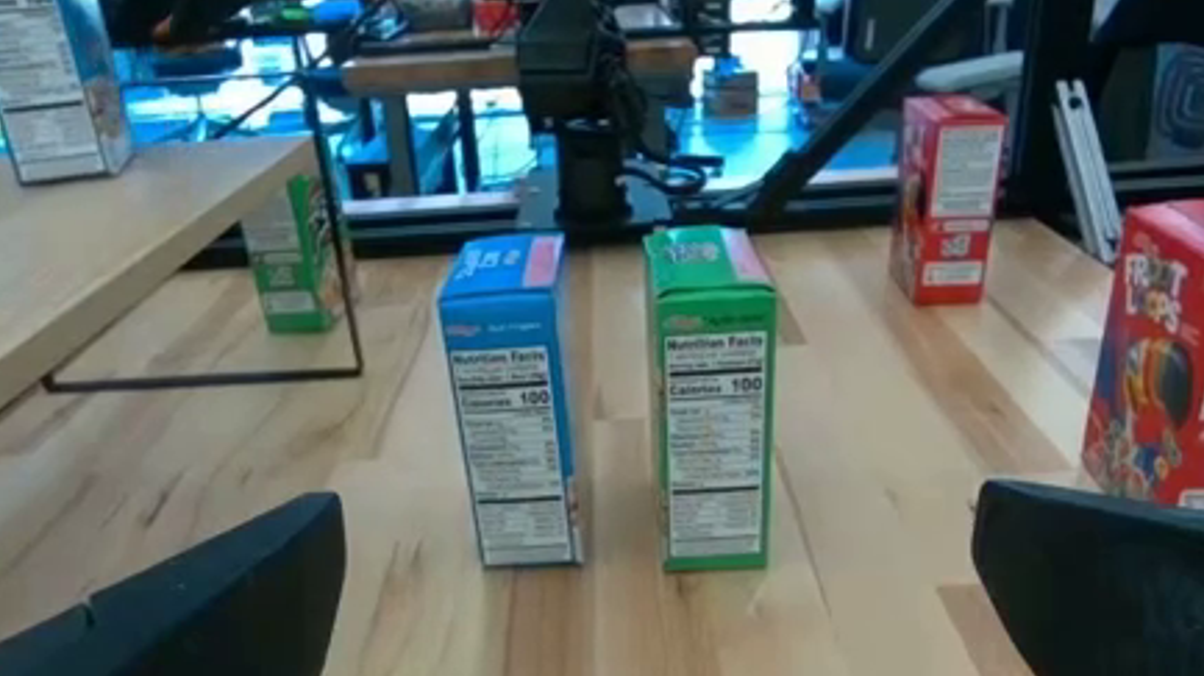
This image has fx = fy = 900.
### Given the blue box @ (504, 318), is the green box @ (710, 307) left or right of it in the image?
right

### Is the green box @ (710, 307) too wide to fit in a gripper that opens to 4 inches? Answer yes or no.
no

### Does the blue box @ (504, 318) measure wider than 3.5 inches? Answer yes or no.
no

